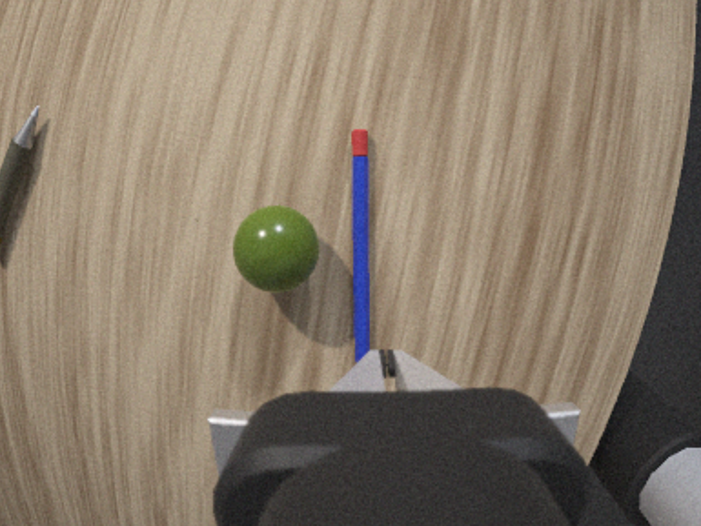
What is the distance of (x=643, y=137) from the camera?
0.21 meters

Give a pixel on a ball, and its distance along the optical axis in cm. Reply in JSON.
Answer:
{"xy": [275, 248], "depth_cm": 19.3}

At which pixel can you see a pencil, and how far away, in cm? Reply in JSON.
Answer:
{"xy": [361, 241], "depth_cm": 22.5}

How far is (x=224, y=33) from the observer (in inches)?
8.48

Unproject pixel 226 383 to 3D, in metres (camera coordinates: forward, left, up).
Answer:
(0.253, 0.075, -0.072)

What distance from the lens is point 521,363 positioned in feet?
0.79

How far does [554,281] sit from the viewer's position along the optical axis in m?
0.23

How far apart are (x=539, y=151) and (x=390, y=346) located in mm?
136

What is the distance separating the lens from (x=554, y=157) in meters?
0.22

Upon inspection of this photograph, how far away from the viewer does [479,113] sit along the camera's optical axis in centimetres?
21.7

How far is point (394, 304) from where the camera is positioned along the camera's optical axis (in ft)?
0.78

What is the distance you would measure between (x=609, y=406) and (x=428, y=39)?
0.830 ft

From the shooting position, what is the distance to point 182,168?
0.23 meters

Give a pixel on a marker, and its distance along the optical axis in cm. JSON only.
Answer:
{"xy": [8, 182], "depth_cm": 22.3}

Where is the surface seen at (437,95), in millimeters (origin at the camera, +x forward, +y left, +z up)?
(216, -45, 88)
